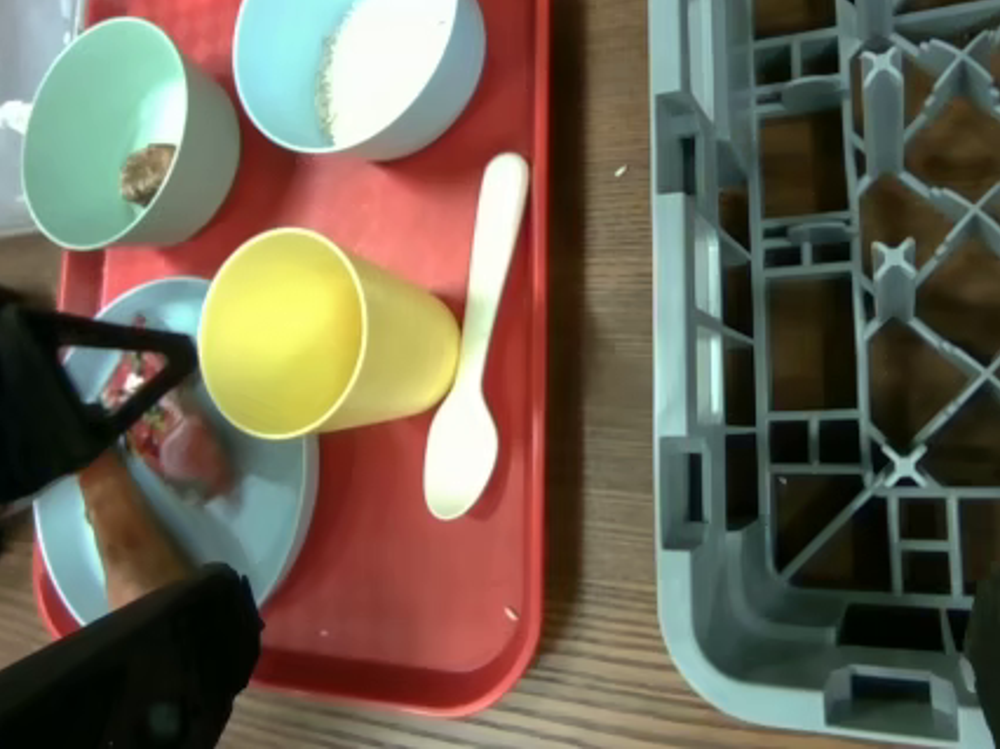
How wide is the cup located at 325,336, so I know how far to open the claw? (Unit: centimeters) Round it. 9
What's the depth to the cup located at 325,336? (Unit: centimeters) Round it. 32
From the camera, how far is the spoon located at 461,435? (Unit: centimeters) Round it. 32
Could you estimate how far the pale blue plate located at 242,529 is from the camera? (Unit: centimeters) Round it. 37
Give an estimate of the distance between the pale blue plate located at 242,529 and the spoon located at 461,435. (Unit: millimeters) 132
